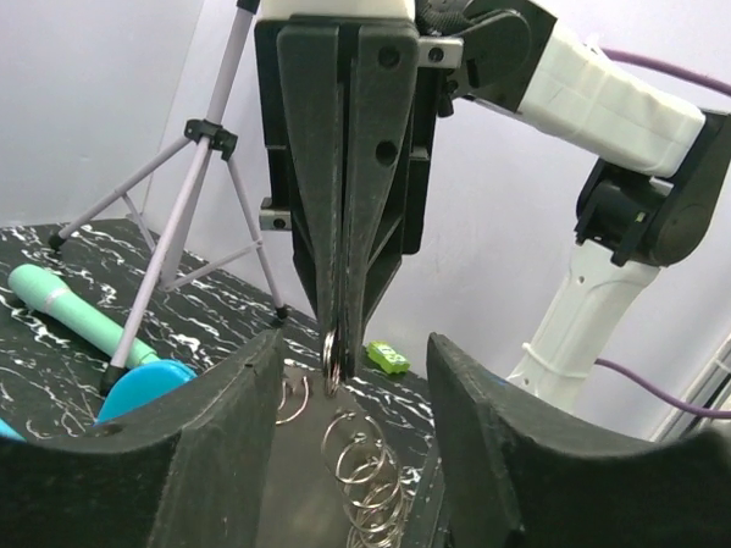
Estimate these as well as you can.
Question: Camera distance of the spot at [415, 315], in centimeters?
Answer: 83.7

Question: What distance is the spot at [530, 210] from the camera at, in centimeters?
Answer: 75.7

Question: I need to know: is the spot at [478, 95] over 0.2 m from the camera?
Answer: Yes.

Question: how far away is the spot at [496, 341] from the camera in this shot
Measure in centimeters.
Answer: 81.1

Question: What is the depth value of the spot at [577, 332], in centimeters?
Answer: 45.4

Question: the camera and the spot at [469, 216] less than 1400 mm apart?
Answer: Yes.

